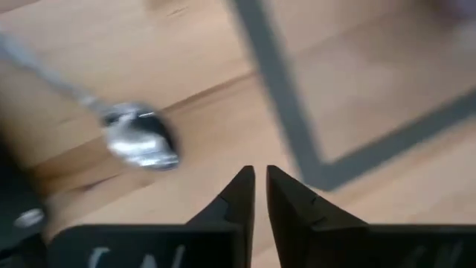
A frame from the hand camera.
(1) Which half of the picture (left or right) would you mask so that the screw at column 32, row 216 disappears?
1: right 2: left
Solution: 2
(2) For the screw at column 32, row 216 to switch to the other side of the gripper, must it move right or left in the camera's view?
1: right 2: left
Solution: 1
